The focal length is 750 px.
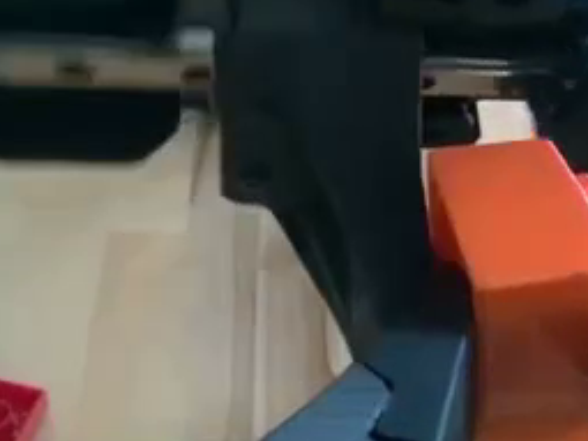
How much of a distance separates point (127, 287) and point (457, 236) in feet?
1.254

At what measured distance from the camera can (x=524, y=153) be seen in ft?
0.359

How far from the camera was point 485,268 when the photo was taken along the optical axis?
90 millimetres

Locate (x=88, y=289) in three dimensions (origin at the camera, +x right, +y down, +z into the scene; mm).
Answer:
(-110, 37, 456)

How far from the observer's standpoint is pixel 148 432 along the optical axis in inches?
16.30

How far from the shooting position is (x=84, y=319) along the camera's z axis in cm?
44.5

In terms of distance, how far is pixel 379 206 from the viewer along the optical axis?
11.7 cm

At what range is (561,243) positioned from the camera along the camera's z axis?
0.091 metres

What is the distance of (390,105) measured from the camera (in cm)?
11.8

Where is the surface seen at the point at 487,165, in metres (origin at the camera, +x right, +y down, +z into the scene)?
(0.029, -0.008, 0.108)

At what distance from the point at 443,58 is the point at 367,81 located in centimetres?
1.6

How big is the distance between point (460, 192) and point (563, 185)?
0.015m

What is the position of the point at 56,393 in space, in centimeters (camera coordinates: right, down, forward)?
(-11.5, 8.6, 42.0)

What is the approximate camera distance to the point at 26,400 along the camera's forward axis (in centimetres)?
40.3

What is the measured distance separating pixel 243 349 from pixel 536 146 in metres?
0.352

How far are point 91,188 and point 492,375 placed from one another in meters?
0.429

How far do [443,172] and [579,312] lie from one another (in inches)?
1.19

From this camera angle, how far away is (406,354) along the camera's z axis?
77 millimetres
